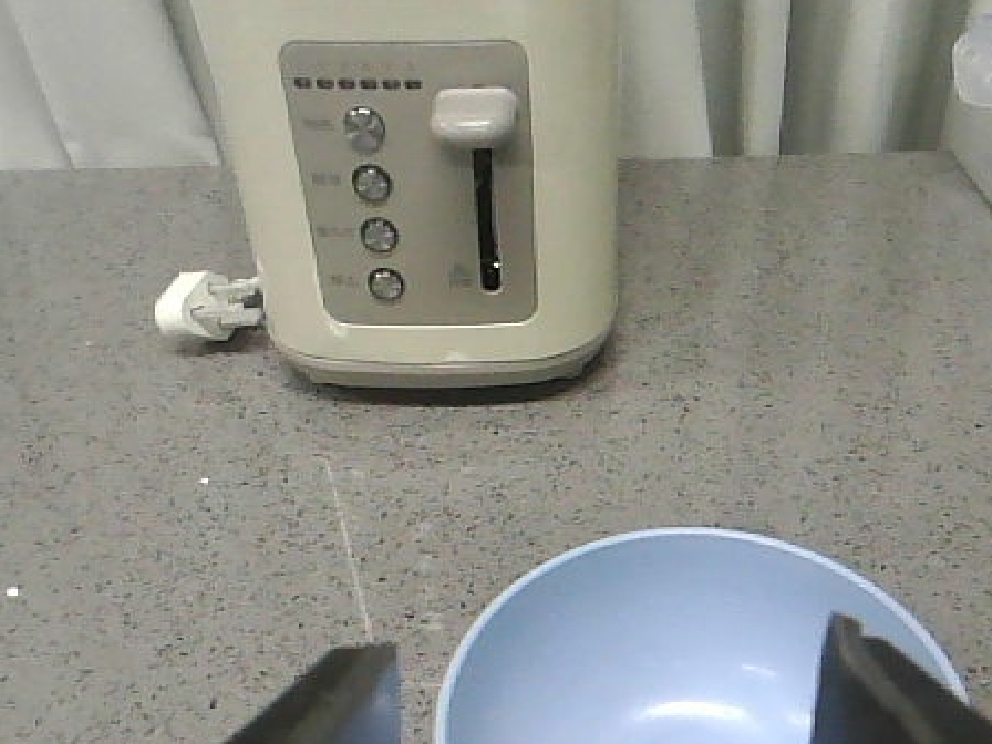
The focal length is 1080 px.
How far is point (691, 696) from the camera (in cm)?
32.9
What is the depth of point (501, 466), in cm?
43.3
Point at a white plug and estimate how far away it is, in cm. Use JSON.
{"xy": [204, 306], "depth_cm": 48.1}
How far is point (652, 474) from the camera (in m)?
0.430
